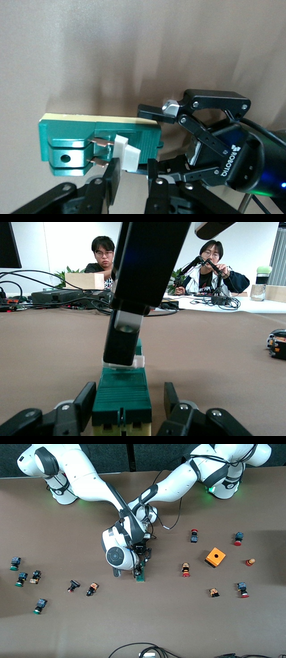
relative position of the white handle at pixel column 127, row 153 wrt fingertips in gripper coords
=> 0.004 m left / 0.020 m up / 0.010 m back.
